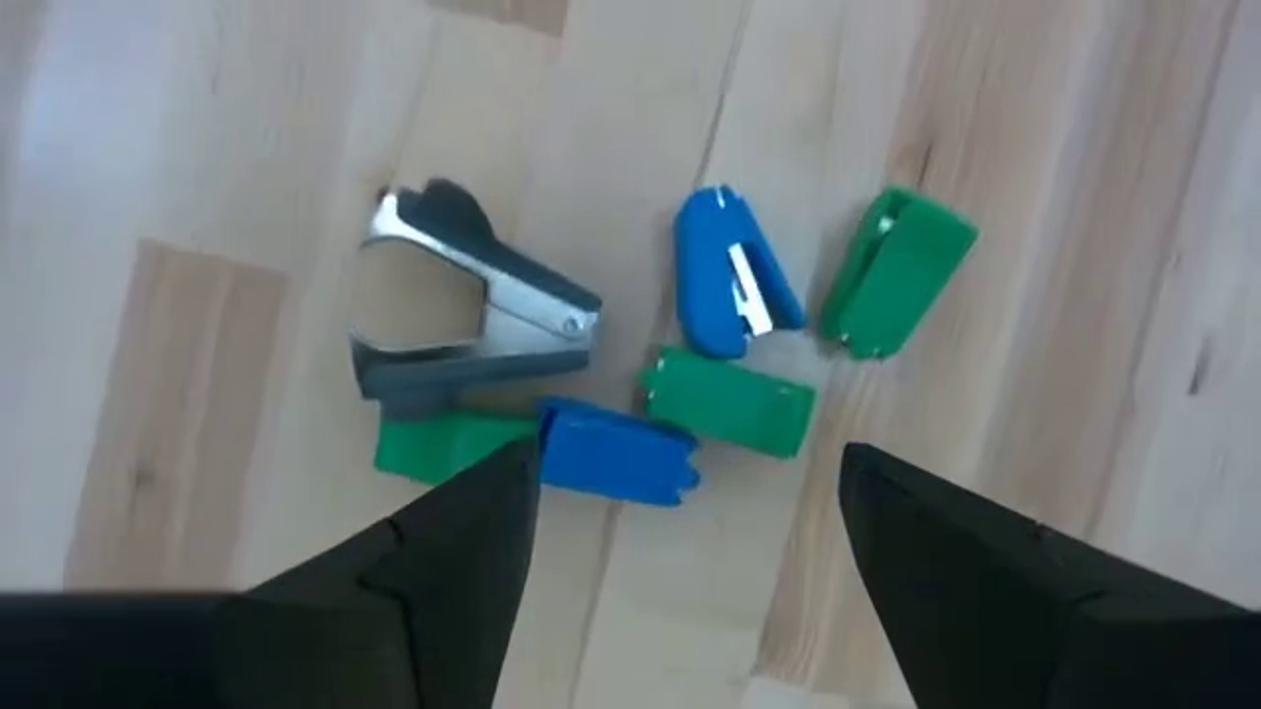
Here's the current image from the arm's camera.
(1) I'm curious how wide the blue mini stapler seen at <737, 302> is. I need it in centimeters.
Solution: 2.4 cm
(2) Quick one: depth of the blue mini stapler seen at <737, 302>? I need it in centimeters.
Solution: 15.0 cm
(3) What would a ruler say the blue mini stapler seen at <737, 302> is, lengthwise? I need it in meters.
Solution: 0.035 m
